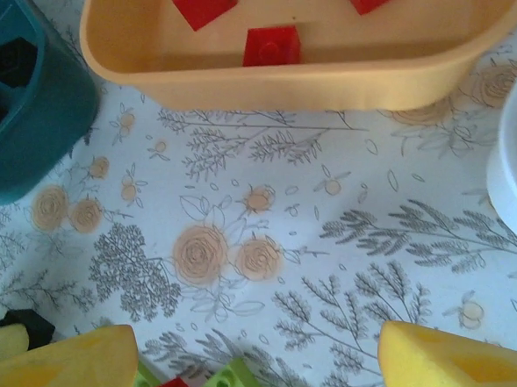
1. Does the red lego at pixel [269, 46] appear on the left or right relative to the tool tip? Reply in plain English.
Relative to the end effector, the red lego at pixel [269, 46] falls on the right.
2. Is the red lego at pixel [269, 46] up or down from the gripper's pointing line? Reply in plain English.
To aim directly at the red lego at pixel [269, 46], the end effector must shift, in its own frame, up.
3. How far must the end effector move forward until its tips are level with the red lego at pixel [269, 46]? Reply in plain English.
Depth-wise, along the approach, the red lego at pixel [269, 46] lies in front of the fingers by 168 millimetres.
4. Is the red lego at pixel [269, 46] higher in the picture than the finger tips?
Yes.
